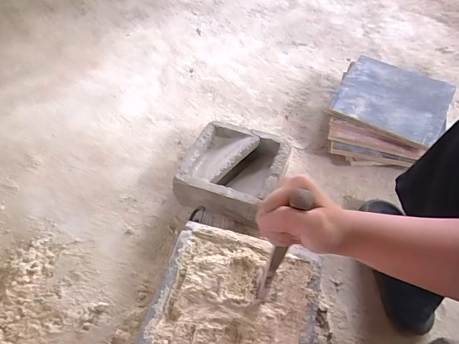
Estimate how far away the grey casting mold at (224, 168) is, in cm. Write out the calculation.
Edges: (185, 156), (275, 185)
True size ≈ 20.8 cm
Apparent size = √((275 − 185)² + (185 − 156)²) = 95 px
Focal length ≈ 350 px
Depth = focal length × true size ÷ apparent size = 350 × 20.8 ÷ 95 = 76.6 cm
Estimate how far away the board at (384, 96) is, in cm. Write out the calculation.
Edges: (335, 92), (446, 127)
True size ≈ 28.7 cm
Apparent size = √((446 − 335)² + (127 − 92)²) = 116 px
Depth = focal length × true size ÷ apparent size = 350 × 28.7 ÷ 116 = 86.6 cm
